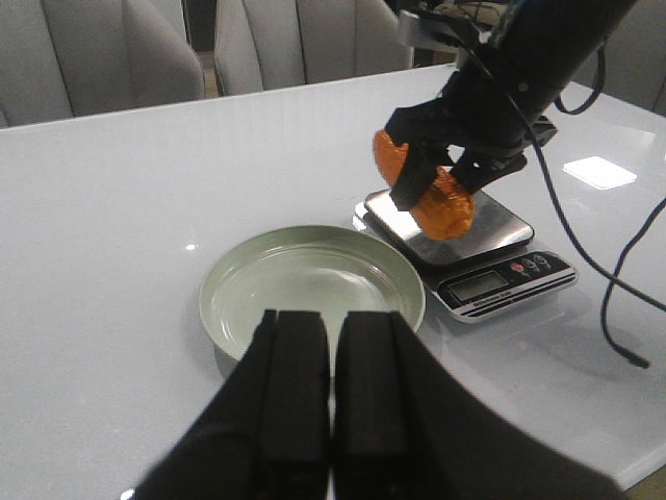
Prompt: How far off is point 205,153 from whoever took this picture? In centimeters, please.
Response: 72.5

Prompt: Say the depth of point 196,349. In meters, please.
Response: 0.426

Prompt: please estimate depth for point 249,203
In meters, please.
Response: 0.619

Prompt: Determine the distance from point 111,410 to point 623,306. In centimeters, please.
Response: 45.3

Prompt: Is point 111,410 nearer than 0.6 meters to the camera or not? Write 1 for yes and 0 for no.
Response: 1

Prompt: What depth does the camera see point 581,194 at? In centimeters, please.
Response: 65.7

